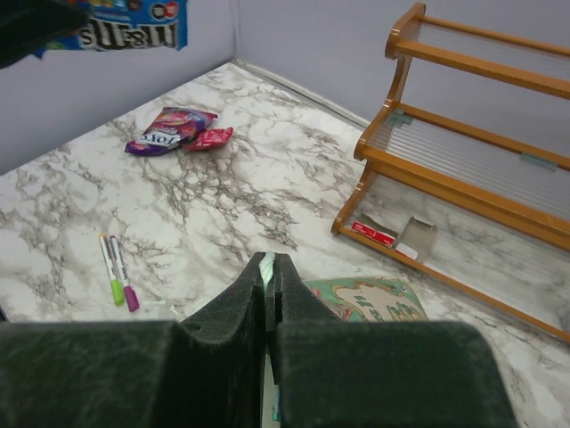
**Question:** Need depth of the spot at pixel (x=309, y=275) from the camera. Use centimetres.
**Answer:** Roughly 54.5 cm.

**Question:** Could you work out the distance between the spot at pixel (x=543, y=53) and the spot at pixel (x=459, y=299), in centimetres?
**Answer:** approx 33.5 cm

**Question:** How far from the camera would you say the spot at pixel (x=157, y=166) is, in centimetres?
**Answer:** 70.1 cm.

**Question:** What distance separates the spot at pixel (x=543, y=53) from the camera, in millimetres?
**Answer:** Close to 401 mm.

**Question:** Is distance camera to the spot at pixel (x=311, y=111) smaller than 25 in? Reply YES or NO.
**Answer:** NO

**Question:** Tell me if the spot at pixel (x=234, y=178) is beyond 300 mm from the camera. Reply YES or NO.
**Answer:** YES

